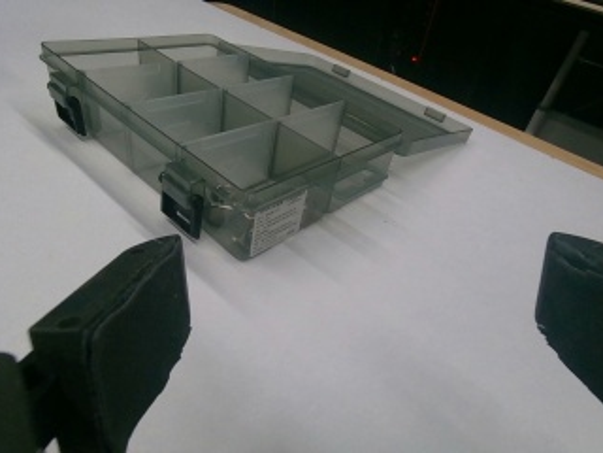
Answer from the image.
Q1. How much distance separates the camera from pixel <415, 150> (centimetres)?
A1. Close to 28.8 centimetres.

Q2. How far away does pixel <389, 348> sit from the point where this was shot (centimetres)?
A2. Looks like 17.5 centimetres.

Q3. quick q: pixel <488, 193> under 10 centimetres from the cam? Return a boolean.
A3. false

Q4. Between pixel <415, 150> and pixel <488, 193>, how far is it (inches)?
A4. About 2.7 inches, straight-line.

